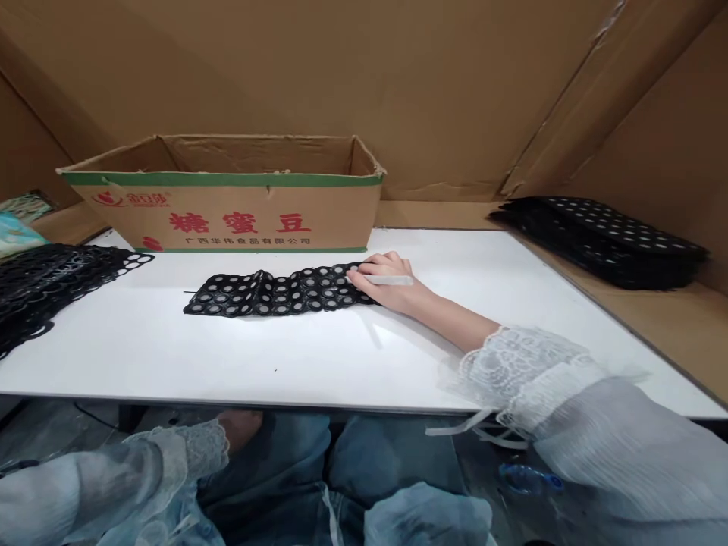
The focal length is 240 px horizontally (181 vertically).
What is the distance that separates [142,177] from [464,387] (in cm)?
46.9

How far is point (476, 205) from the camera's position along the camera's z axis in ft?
2.132

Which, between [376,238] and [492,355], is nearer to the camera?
[492,355]

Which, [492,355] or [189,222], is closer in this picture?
[492,355]

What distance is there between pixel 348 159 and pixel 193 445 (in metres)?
0.692

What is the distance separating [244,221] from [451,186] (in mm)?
515

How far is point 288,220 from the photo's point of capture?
0.338 meters

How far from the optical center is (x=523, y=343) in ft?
0.742

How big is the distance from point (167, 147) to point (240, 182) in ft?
1.204

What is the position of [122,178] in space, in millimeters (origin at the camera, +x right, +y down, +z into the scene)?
(-306, -161, 260)

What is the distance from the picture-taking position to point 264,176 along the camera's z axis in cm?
28.3

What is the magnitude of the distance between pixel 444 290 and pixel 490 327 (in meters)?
0.104

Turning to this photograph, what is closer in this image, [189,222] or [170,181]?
[170,181]

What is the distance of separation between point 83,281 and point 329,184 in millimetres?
389

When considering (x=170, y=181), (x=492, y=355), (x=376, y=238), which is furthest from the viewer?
(x=376, y=238)

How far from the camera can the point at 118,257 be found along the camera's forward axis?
13.26 inches

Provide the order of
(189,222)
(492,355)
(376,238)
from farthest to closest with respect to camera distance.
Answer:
(376,238) → (189,222) → (492,355)

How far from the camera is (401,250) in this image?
44.6 cm

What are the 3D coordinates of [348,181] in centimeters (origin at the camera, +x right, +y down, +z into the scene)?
(-2.3, -15.2, 30.5)

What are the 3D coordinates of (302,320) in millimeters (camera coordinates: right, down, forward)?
(-76, 77, 283)

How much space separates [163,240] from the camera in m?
0.346

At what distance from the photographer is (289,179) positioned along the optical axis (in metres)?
0.290

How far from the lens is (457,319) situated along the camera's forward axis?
26.2cm
